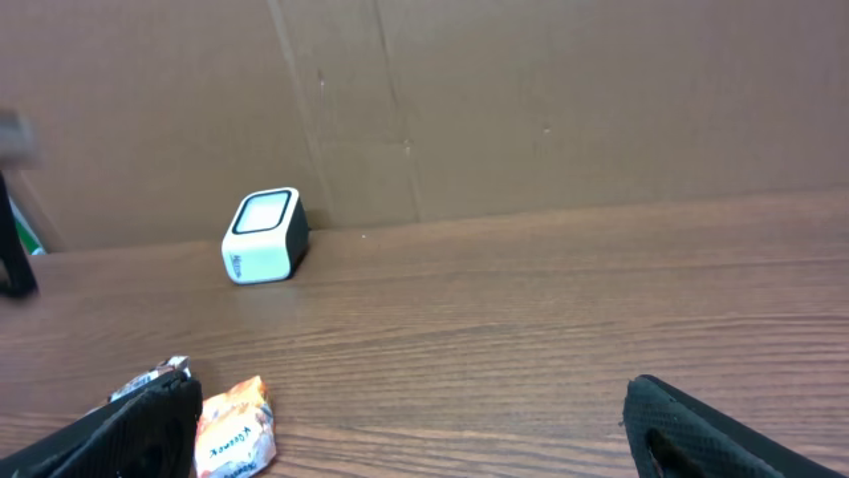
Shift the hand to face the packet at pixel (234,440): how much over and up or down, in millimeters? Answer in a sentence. The end effector points straight at the packet at pixel (234,440) after shifting 130 millimeters left and 179 millimeters down.
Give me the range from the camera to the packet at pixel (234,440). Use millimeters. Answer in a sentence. The distance between the lens and the packet at pixel (234,440) is 295 millimeters.
